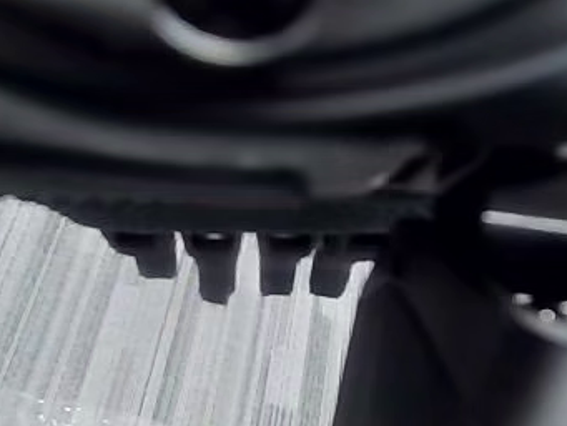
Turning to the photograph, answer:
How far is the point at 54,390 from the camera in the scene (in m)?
0.494

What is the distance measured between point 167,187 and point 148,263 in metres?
0.071

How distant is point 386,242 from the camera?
6.7cm

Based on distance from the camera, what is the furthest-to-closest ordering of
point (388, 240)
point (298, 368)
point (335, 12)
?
point (298, 368)
point (388, 240)
point (335, 12)

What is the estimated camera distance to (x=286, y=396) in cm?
59.0

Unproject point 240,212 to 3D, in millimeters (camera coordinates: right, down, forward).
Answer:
(-6, 0, 64)

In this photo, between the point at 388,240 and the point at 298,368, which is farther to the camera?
the point at 298,368

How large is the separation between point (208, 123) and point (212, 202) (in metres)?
0.013

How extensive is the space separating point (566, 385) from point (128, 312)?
1.847 feet

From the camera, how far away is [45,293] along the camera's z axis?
530 mm

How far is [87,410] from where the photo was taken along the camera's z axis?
0.498 m

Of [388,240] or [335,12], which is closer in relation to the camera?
[335,12]

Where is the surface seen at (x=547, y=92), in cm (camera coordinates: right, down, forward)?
(2.4, -1.1, 5.0)

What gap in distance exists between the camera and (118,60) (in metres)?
0.048

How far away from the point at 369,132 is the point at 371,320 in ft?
0.074

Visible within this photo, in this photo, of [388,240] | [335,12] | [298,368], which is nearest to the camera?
[335,12]

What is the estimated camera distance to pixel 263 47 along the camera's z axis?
48 mm

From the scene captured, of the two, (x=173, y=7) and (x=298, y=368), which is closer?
(x=173, y=7)

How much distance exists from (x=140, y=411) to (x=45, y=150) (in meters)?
0.536

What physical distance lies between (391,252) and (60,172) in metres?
0.040

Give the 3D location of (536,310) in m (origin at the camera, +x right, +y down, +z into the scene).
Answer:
(0.024, 0.009, 0.048)

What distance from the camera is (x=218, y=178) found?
2.15 inches

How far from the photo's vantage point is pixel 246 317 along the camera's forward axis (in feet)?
2.001
